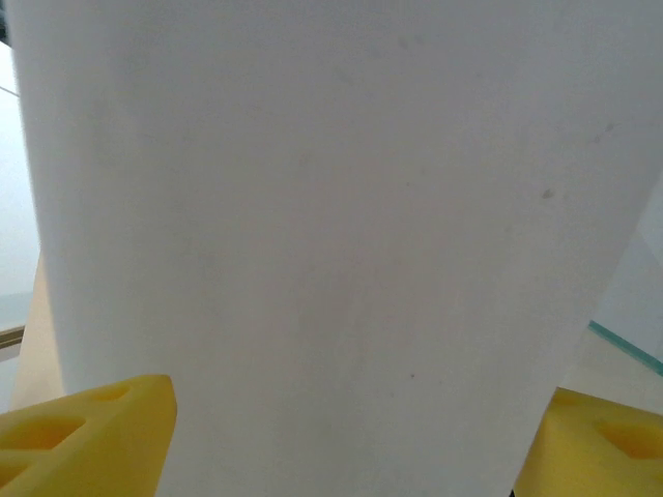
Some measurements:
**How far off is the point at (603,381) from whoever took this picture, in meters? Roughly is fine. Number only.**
0.41

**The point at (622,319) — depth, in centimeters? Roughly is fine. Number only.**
40

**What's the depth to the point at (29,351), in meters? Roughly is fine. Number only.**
0.88

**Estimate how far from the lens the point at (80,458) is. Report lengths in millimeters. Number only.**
61

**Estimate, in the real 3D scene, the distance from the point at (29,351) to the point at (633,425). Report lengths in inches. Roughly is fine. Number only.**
43

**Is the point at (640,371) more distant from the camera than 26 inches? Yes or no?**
no

